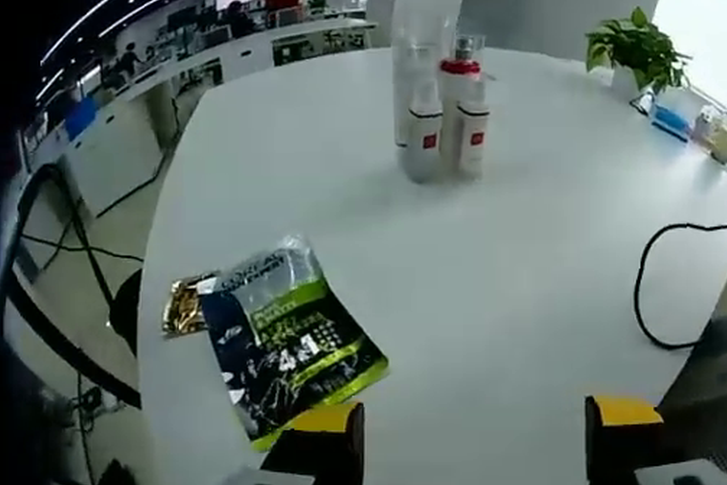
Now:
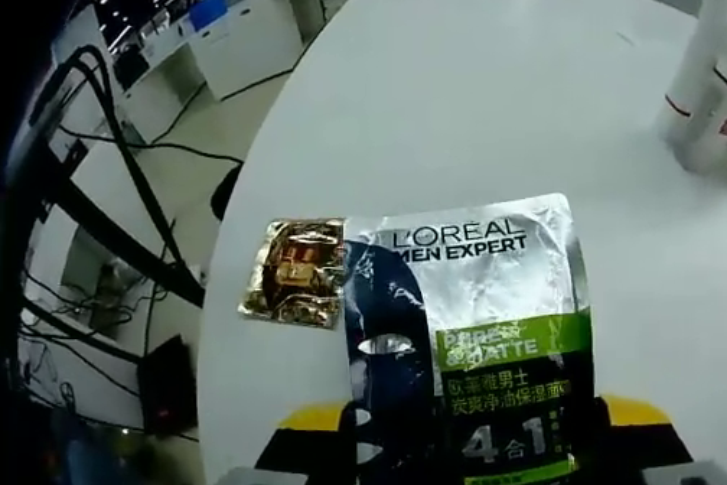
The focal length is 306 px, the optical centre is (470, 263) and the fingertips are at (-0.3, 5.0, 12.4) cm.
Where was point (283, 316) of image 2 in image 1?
[183, 329]
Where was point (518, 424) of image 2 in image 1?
[299, 341]
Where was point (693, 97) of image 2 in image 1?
[405, 131]
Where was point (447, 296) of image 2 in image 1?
[251, 298]
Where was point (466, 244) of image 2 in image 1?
[255, 273]
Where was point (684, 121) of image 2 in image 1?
[405, 151]
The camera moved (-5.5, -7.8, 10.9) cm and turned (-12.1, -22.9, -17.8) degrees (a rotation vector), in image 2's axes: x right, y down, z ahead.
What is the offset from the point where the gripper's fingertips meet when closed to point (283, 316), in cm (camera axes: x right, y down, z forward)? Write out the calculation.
Same point in image 1: (183, 329)
Lens distortion: too large to triangulate
Depth by eye ≈ 13.3 cm
Right of the camera ≈ -9.5 cm
Down from the camera ≈ 2.7 cm
Offset = (right, down, depth) - fingertips = (-9.5, 2.7, 13.3) - (-0.3, 5.0, 12.4) = (-9.2, -2.3, 0.9) cm
Between the fingers? no
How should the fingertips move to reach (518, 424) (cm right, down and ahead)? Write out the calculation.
Same point in image 1: (299, 341)
Lens distortion: large, but it mostly cancels out here
Corrected for the turn = (299, 341) rotated by (12.1, 22.9, 17.8) degrees = (433, 239)
Disparity in y = 239 - 424 = -185 px
Pixels from centre = 239 - 263 = -24 px
Depth = (focal length * move down - pixels from centre * move ahead) / disparity = (306 * (-7.8) - (-24) * 10.9) / (-185) = (-2386.8 - (-261.6)) / (-185) = -2125.2 / (-185) = 11.5 cm
Right of the camera ≈ 2.0 cm
Down from the camera ≈ 6.8 cm
Offset = (right, down, depth) - fingertips = (2.0, 6.8, 11.5) - (-0.3, 5.0, 12.4) = (2.3, 1.8, -0.9) cm
Between the fingers? maybe
